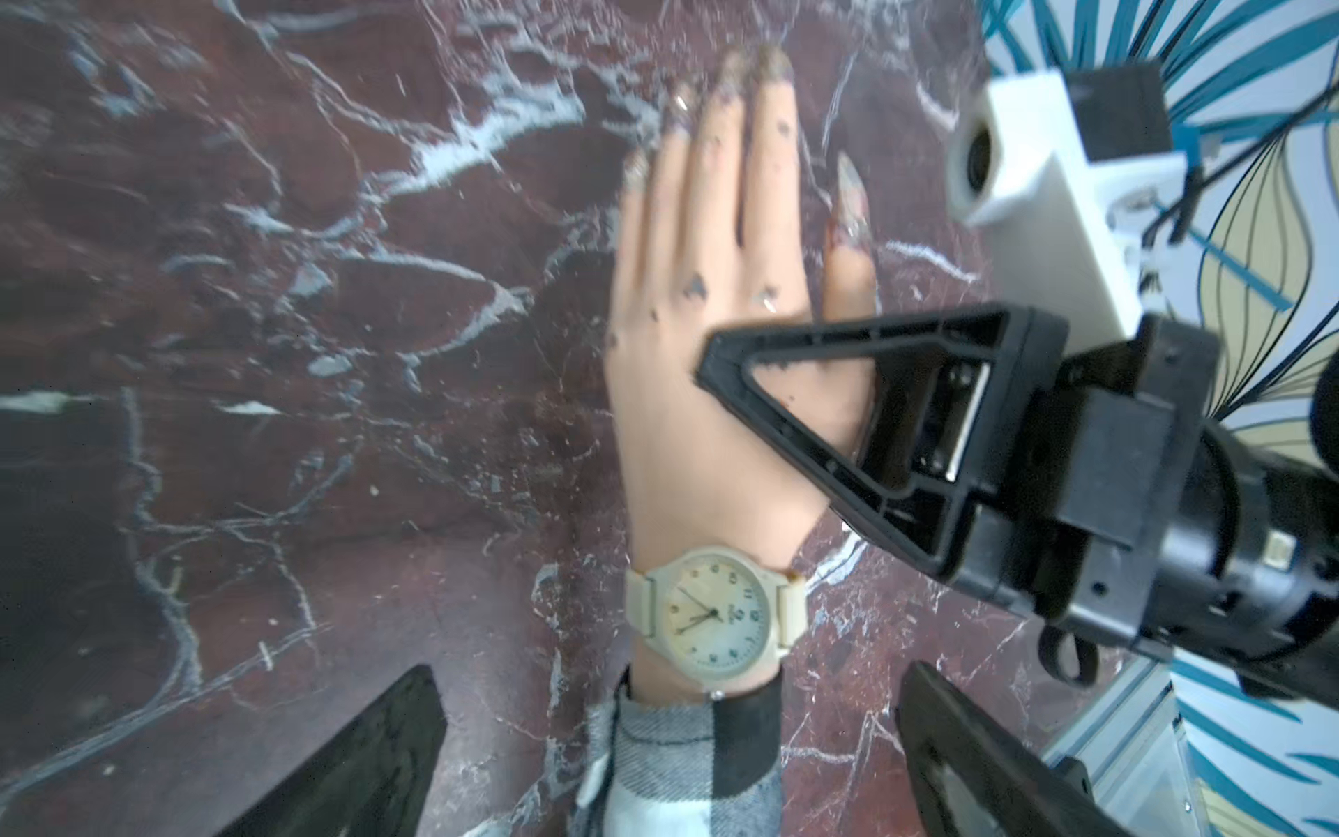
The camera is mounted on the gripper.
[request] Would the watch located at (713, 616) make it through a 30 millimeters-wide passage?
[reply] no
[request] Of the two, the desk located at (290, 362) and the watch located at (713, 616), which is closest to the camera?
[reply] the watch
